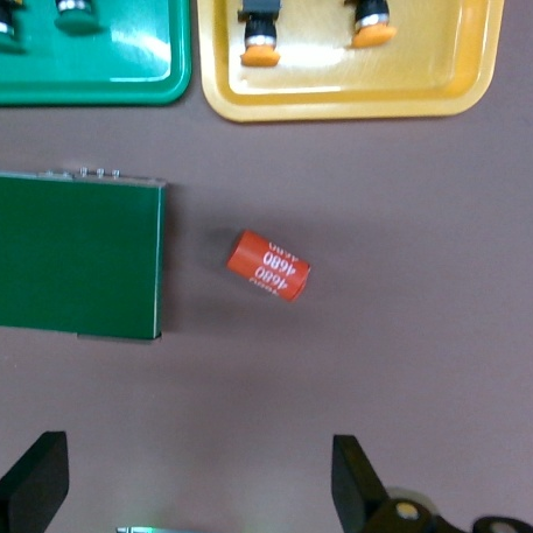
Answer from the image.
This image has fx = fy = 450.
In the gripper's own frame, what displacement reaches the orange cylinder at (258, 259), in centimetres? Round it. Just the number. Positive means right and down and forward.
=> [4, -5, 30]
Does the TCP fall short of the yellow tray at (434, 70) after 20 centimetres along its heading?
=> yes
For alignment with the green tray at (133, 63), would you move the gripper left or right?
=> left
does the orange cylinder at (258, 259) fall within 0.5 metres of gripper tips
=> yes
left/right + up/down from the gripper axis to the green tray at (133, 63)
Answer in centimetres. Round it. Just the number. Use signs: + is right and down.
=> [-8, -24]
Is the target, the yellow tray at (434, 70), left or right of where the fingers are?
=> right
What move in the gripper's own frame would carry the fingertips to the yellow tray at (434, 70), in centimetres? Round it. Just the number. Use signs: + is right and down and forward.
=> [21, -23, 29]
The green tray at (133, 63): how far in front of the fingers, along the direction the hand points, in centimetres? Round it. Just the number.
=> 30
